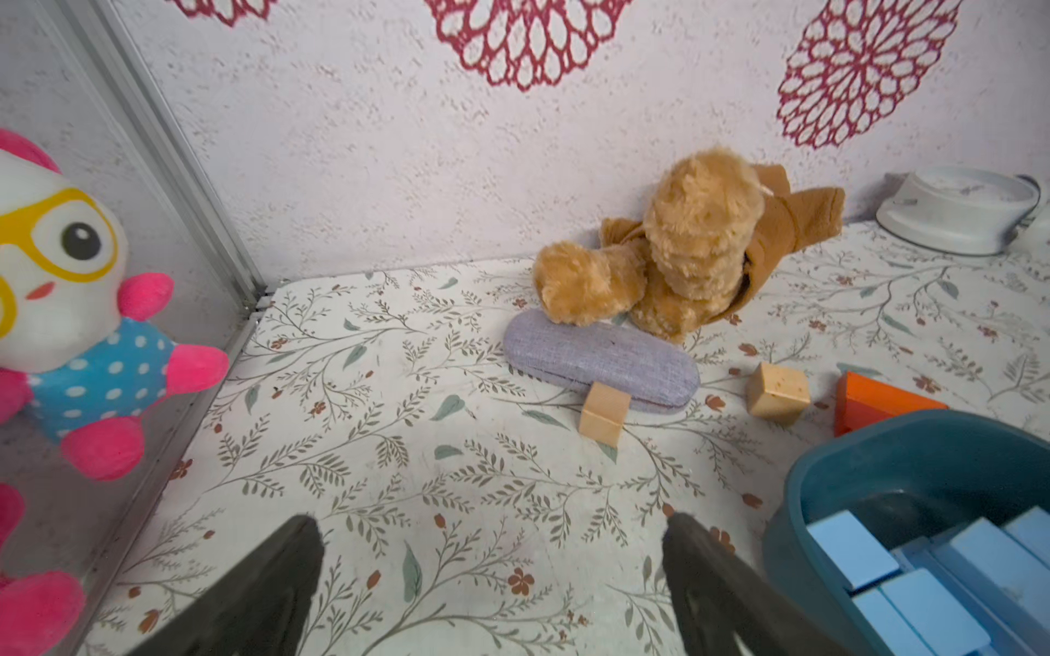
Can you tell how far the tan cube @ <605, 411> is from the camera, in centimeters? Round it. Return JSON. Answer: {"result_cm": 26}
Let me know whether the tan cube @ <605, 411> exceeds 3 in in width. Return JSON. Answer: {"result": false}
